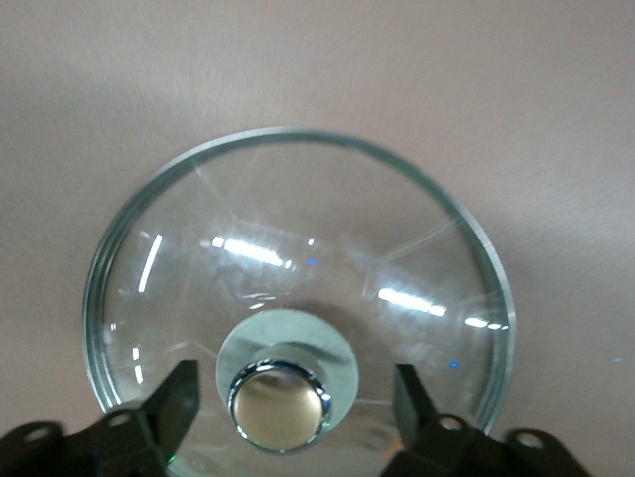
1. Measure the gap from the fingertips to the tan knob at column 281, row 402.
1.1cm.
